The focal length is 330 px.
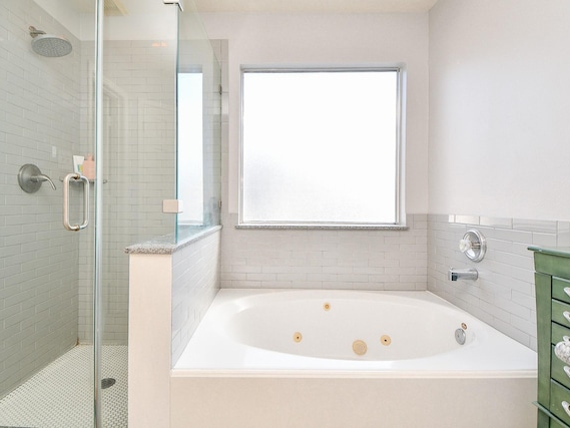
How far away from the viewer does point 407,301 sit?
2.23m

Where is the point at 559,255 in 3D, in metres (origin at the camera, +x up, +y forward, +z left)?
(-0.13, 1.08, -0.88)

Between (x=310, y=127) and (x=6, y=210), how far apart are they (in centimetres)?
195

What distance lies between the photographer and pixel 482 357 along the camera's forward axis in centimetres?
141

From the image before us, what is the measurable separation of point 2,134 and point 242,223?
5.08 feet

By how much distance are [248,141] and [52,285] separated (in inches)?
63.6

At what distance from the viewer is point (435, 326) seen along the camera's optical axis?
6.77 feet

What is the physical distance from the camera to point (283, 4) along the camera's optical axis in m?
2.33

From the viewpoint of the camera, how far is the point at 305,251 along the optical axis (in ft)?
8.09

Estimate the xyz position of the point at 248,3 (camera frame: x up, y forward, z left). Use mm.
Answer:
(1497, 2315, 260)

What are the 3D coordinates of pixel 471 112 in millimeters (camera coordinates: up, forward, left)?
(592, 1959, -1087)

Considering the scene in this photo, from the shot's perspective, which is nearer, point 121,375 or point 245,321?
point 121,375

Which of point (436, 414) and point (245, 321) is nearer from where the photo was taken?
point (436, 414)

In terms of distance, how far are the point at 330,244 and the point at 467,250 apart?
90cm

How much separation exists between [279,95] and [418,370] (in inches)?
81.0

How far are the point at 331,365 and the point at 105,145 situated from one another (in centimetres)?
153

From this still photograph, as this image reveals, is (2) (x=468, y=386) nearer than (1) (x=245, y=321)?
Yes

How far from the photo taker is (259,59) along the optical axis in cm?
245

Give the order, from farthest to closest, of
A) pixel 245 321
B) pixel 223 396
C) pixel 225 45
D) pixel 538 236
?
pixel 225 45 > pixel 245 321 > pixel 538 236 > pixel 223 396

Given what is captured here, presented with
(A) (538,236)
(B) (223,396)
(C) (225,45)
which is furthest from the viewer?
(C) (225,45)

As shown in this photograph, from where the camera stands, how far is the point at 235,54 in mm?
2438

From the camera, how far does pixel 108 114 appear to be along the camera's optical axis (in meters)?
1.72

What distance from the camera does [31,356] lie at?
53.6 inches
